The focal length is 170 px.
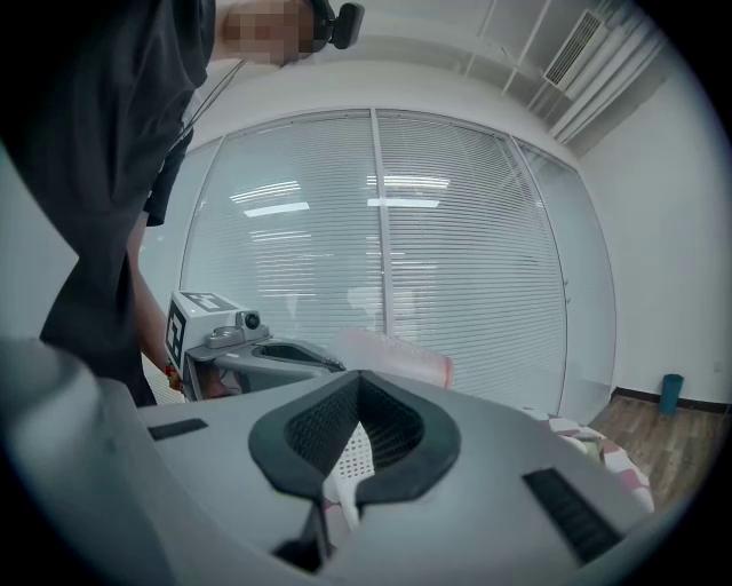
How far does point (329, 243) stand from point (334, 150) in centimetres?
56.5

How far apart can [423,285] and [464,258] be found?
24.2 cm

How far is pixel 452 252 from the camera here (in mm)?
706

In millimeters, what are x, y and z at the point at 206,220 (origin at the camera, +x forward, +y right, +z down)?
(742, -885, -378)

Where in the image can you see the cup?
[395,351]

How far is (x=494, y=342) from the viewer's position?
2.116 feet

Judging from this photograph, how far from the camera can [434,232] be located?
2.361 feet

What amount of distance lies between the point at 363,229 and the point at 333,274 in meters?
0.23

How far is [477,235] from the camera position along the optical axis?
720 millimetres

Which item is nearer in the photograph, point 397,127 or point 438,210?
point 438,210

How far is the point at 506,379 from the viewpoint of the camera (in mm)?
617

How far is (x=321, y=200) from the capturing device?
2.444ft

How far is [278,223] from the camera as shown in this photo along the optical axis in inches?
28.74

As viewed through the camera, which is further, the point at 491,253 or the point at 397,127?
the point at 397,127

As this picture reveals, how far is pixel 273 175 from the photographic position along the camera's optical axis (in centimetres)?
77.4

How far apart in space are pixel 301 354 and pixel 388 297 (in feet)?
1.75

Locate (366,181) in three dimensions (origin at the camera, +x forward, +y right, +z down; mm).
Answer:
(760, 17, -510)

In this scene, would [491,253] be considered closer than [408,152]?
Yes
